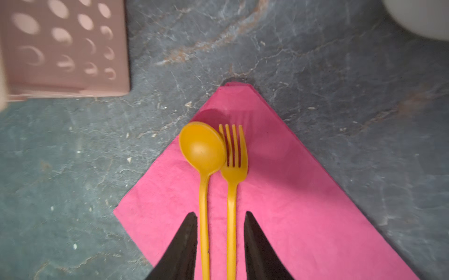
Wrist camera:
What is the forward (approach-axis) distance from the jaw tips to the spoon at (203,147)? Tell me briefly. It's 0.043 m.
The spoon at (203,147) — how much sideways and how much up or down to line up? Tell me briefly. Translate 0.012 m to the left and 0.024 m up.
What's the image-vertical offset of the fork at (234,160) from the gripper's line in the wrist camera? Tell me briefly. Should be 0.013 m up.
